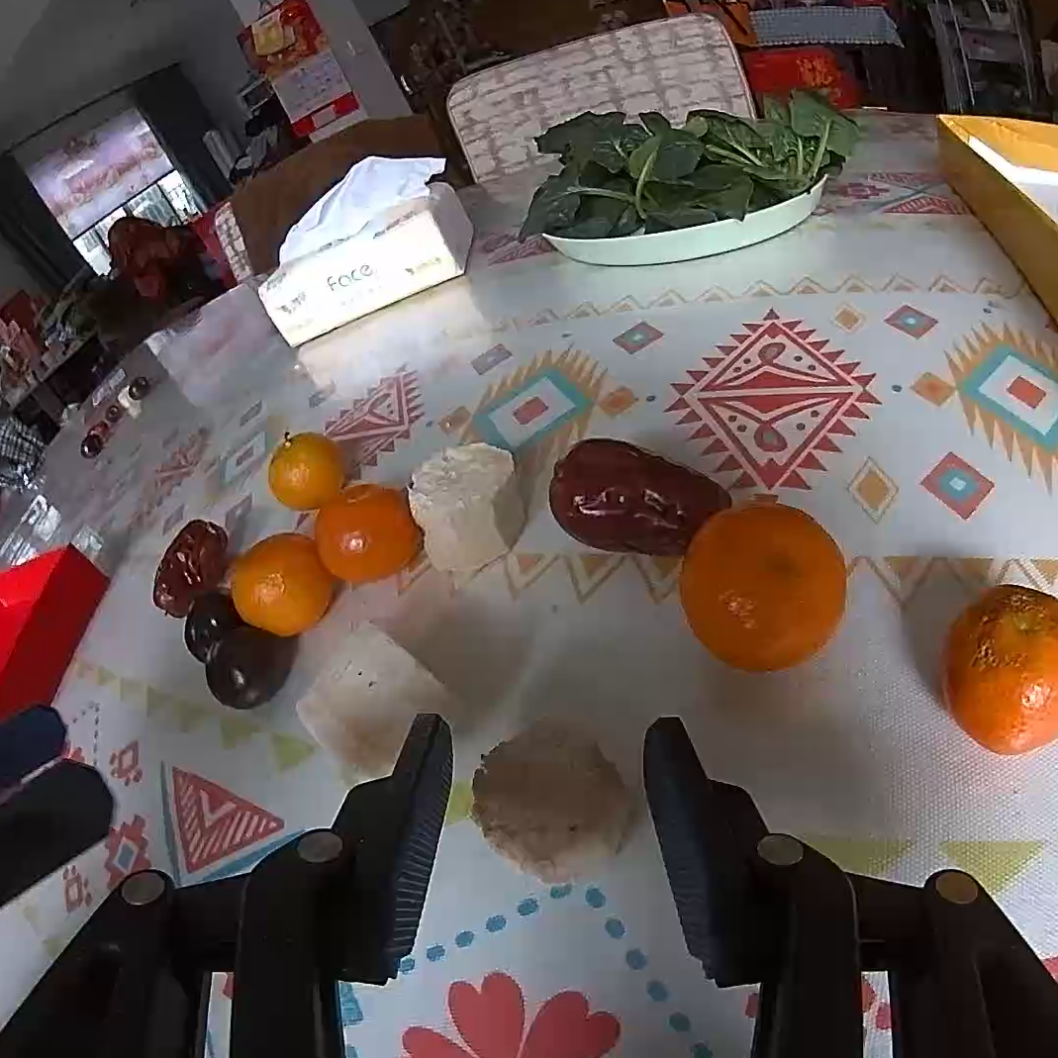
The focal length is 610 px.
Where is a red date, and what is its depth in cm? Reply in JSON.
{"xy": [637, 496], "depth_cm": 14.9}
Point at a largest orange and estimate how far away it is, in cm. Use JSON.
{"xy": [763, 585], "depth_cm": 11.5}
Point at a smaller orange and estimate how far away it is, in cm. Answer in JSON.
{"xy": [1015, 669], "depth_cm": 8.4}
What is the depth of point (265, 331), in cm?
48.2
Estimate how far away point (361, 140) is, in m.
0.724
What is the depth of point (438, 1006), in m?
0.110
